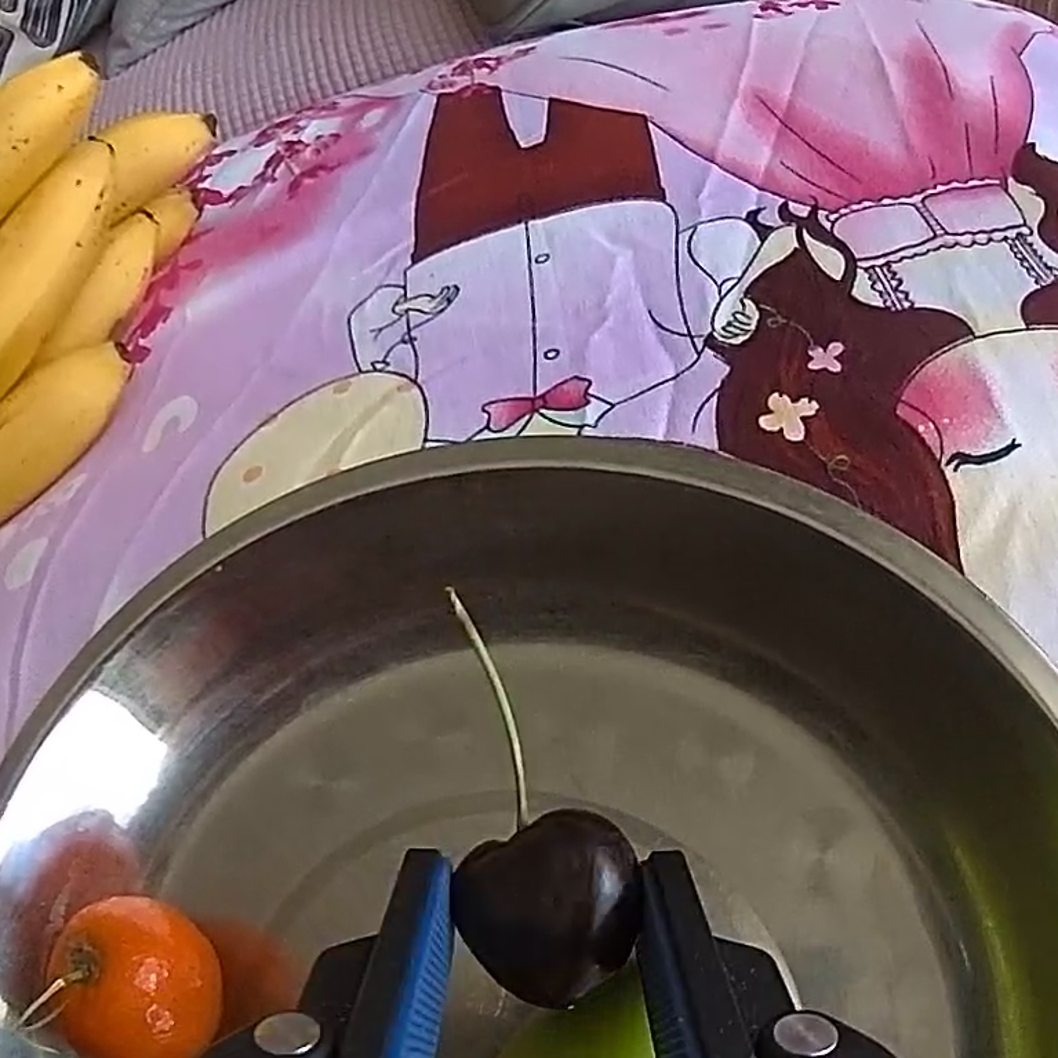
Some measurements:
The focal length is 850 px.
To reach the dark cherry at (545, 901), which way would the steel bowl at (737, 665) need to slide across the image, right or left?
left
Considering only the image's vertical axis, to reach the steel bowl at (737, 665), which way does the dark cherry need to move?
up
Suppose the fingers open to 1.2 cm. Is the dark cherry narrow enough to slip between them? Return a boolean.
False
